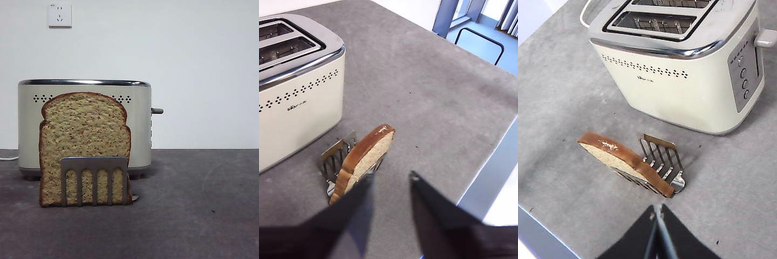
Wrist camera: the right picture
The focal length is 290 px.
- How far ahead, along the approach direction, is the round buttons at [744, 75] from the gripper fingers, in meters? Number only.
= 0.315
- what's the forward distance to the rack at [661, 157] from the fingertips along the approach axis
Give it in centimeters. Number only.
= 35.6
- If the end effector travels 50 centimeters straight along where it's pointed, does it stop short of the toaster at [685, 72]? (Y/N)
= N
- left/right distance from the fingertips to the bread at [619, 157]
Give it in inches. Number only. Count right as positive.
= -1.8
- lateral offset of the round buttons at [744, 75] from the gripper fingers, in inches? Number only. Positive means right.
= +4.7
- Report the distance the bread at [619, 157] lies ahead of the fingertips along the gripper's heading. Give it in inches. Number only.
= 8.8
